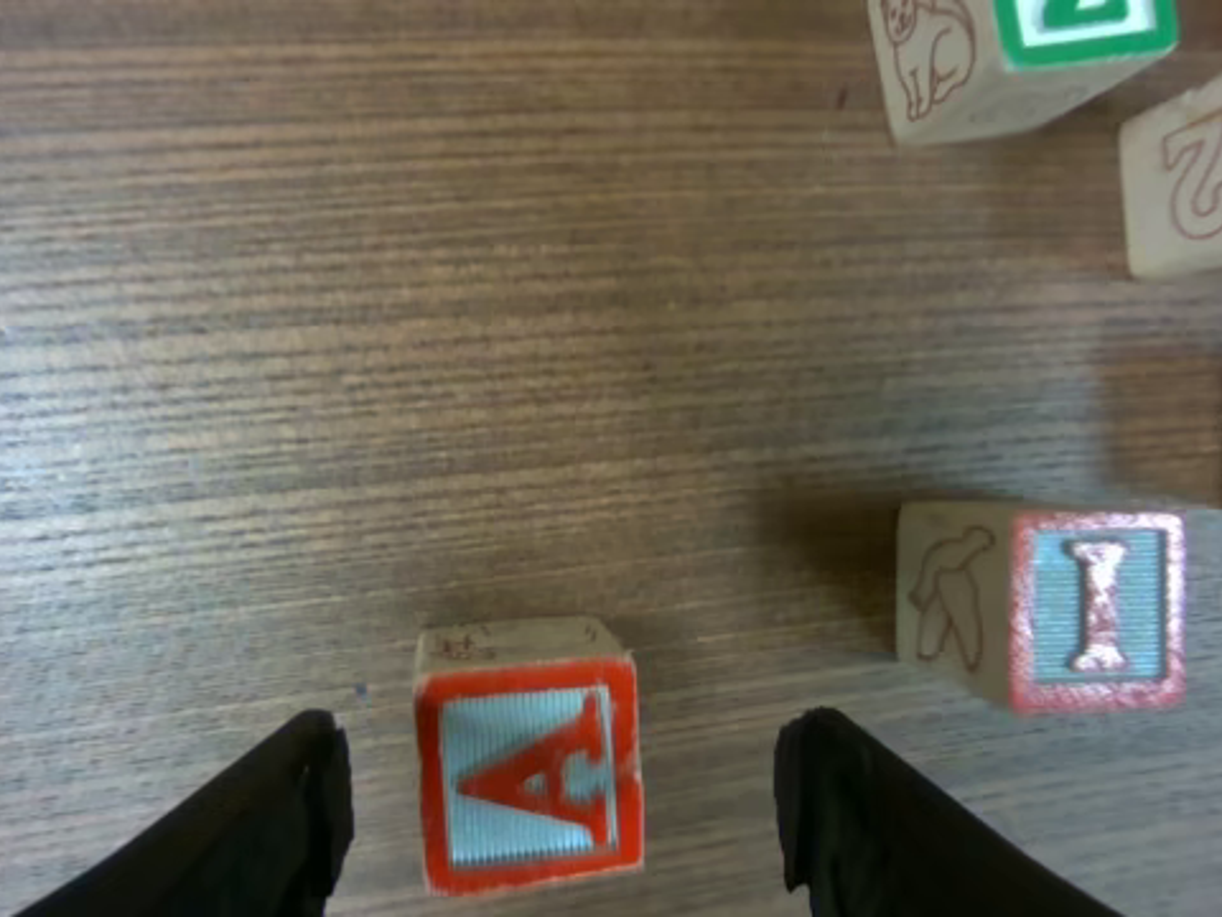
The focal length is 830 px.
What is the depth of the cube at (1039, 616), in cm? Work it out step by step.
Actual span ≈ 3.0 cm
Opposite edges: (1038, 712), (1042, 511)
Span in pixels = √((1042 − 1038)² + (712 − 511)²) = 201 px
Distance from the camera = focal length × actual span / span in pixels = 830 × 3.0 / 201 = 12.4 cm
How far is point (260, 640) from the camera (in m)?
0.134
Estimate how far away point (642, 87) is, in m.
0.145
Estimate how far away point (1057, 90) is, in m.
0.134
